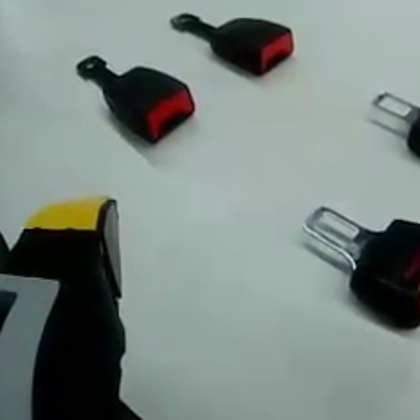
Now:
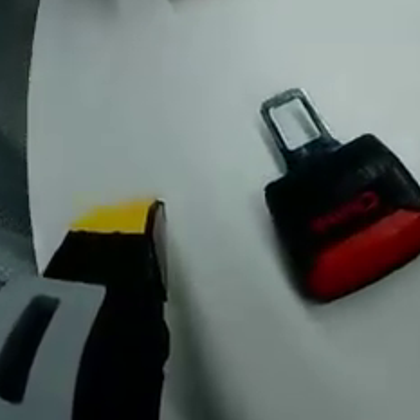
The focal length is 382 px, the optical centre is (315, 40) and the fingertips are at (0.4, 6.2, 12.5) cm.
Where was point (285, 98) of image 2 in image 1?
[318, 214]
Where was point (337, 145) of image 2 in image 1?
[377, 230]
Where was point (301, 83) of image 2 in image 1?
[322, 202]
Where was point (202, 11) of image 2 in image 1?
[184, 160]
